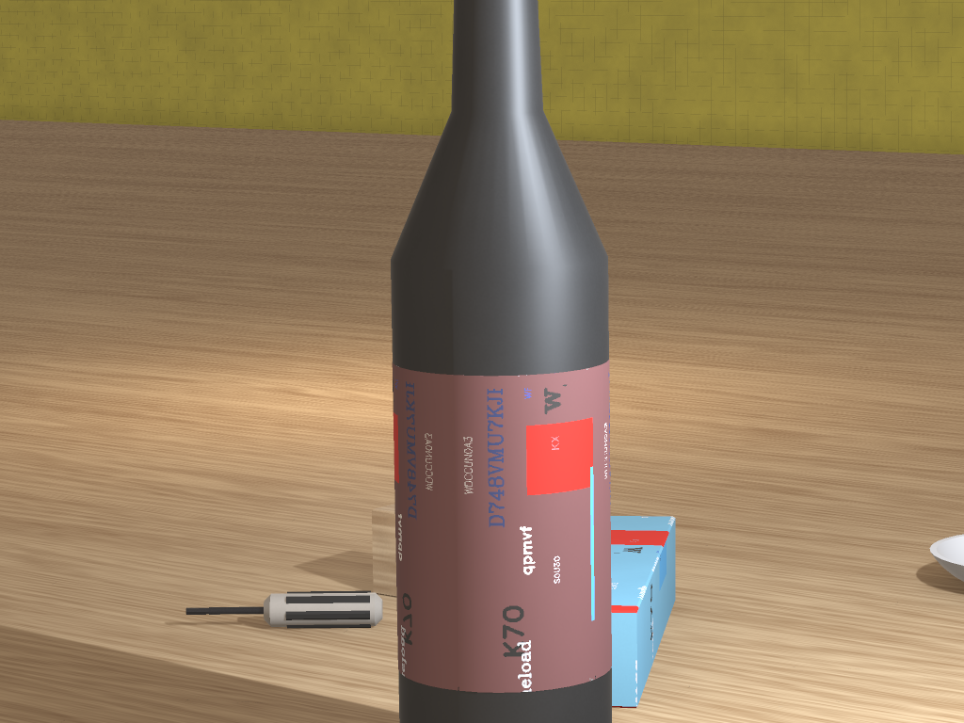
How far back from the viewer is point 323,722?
111.9cm

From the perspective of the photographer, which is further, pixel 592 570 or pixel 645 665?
pixel 645 665

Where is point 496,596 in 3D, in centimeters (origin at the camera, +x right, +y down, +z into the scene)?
(0.5, 8.0, 99.8)

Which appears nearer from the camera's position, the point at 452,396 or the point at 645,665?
the point at 452,396

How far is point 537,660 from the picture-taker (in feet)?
3.291

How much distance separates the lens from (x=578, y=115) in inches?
164.52

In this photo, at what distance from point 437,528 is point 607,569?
0.065 metres

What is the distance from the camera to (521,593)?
0.999 meters

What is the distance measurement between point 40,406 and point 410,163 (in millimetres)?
1966

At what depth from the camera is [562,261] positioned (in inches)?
38.94

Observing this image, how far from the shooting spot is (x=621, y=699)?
1132 mm

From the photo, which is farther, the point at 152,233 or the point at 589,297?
the point at 152,233

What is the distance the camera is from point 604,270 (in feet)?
3.312

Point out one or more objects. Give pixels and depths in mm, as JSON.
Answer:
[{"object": "screwdriver", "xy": [312, 609], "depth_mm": 1264}]

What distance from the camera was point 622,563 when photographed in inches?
47.68

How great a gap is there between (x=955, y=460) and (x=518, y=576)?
0.695 meters

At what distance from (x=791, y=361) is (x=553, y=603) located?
1050mm

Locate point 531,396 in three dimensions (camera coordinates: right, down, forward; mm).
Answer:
(17, 12, 990)
